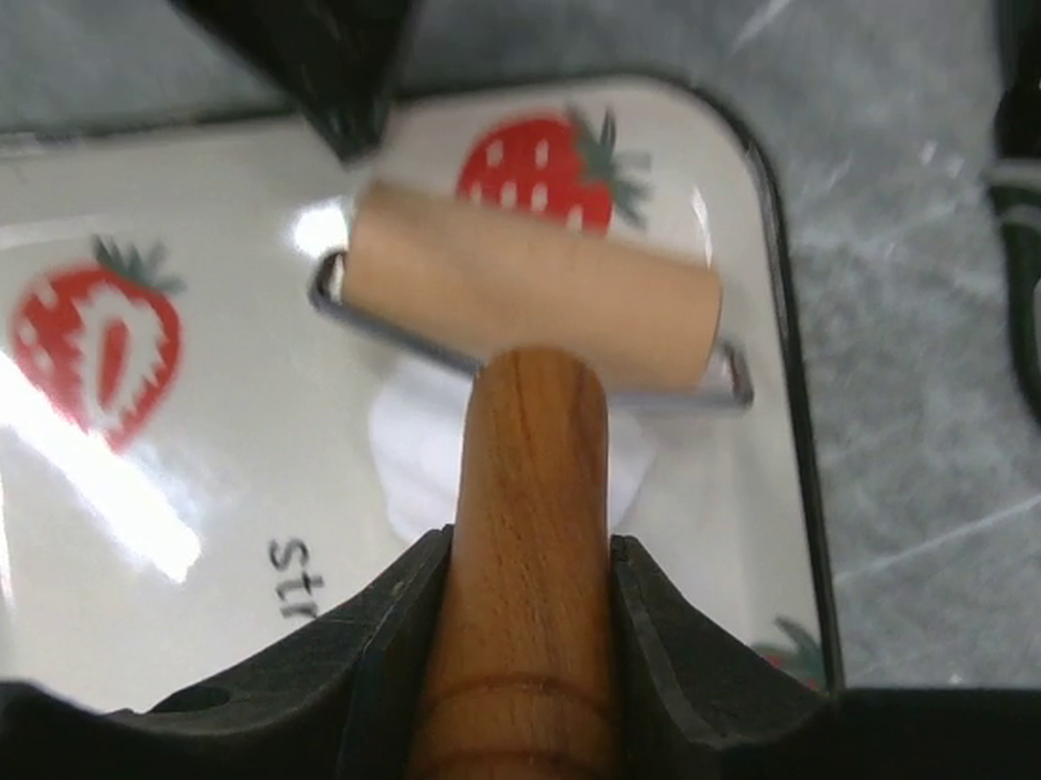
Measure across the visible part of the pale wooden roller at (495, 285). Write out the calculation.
True size ≈ 9.4 cm
Endpoints: (349, 253), (713, 334)
Apparent size = √((713 - 349)² + (334 - 253)²) = 373 px
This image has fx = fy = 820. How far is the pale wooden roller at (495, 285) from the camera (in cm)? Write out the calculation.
Distance = focal length × true size / apparent size = 820 × 9.4 / 373 = 20.7 cm
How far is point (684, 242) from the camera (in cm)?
25.7
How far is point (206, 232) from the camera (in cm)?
23.7
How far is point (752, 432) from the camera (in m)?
0.263
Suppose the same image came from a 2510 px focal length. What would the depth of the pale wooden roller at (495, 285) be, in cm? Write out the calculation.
Distance = focal length × true size / apparent size = 2510 × 9.4 / 373 = 63.3 cm
